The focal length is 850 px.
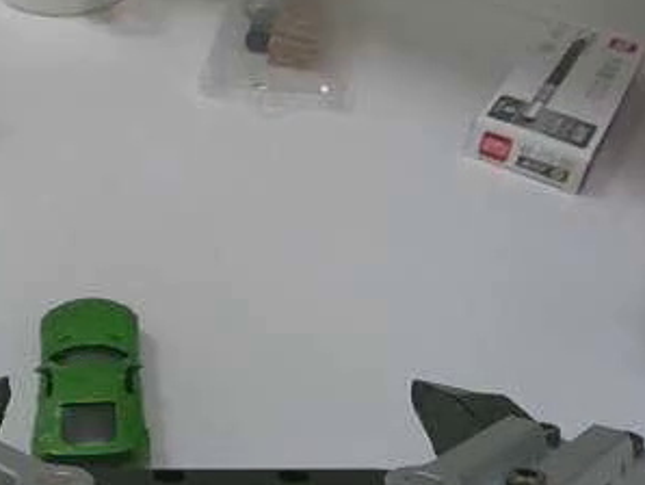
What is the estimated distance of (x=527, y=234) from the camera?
1.359 ft

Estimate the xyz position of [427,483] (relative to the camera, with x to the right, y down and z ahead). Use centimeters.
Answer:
(1.5, 3.5, 13.0)

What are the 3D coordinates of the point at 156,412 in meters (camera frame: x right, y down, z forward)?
(-0.060, 0.062, 0.306)

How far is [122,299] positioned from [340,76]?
0.705 feet

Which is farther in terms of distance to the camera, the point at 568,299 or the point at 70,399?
the point at 568,299

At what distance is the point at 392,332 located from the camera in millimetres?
354

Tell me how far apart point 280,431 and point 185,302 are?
72 millimetres

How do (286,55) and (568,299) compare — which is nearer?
(568,299)

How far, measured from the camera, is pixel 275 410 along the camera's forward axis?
31.6 cm

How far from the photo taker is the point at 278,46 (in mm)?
499

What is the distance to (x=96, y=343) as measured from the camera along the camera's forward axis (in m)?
0.298

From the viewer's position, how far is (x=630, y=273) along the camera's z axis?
0.402 m

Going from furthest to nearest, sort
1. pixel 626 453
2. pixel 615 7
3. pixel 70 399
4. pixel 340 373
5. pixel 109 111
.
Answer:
pixel 615 7 → pixel 109 111 → pixel 340 373 → pixel 70 399 → pixel 626 453

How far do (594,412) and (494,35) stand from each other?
30.1 centimetres

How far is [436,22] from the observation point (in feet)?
1.877

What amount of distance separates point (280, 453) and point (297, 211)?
0.135 m

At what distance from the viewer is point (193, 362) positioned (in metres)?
0.326

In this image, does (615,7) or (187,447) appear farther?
(615,7)

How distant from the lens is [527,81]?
47.9cm

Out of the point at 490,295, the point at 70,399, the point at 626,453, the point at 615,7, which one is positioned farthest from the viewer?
the point at 615,7

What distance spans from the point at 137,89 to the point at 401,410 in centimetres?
24.4

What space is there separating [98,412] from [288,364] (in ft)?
0.279

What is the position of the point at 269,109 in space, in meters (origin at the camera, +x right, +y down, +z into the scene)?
(-0.030, -0.073, 0.468)
